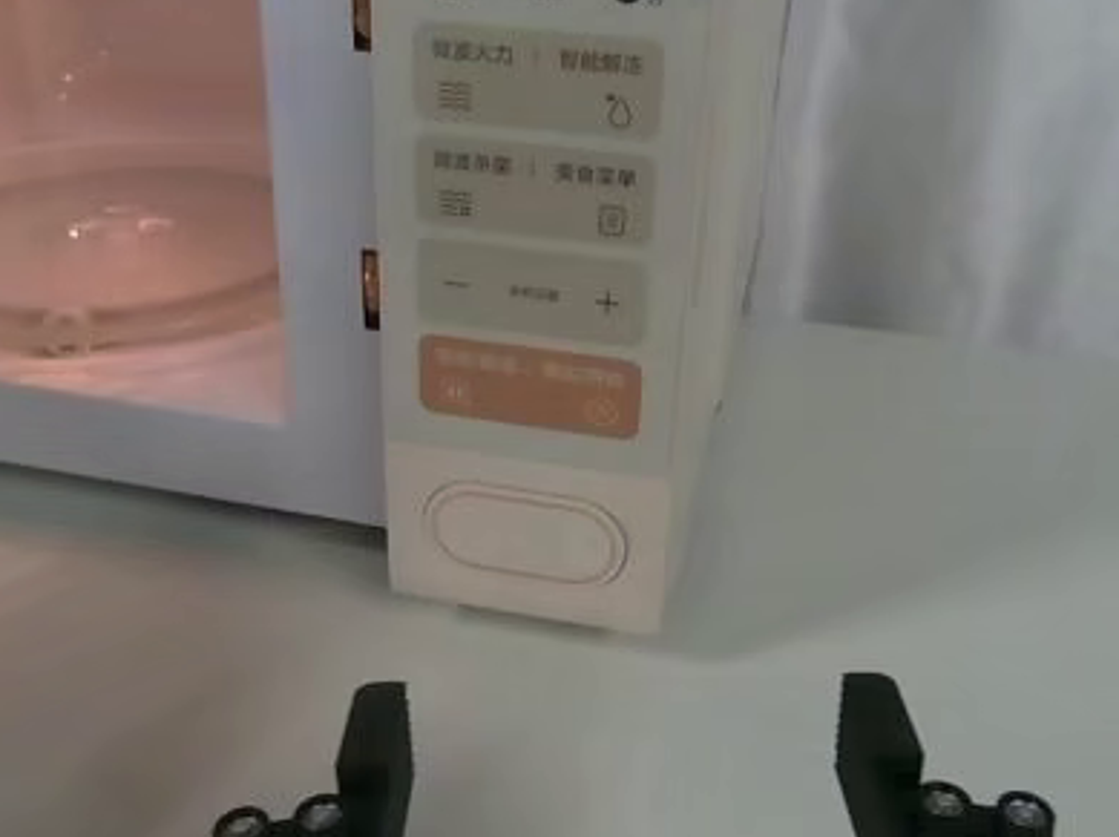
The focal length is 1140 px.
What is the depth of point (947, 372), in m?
0.507
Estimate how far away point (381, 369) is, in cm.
31.5
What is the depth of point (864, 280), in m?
0.623
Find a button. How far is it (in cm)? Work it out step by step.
Location: (504, 530)
Endpoints: (428, 517), (626, 550)
Size in the image = sqrt((626 - 428)**2 + (550 - 517)**2) = 201 px
Actual size ~ 5.6 cm
Depth = focal length * actual size / size in the image = 1140 * 5.6 / 201 = 31.8 cm
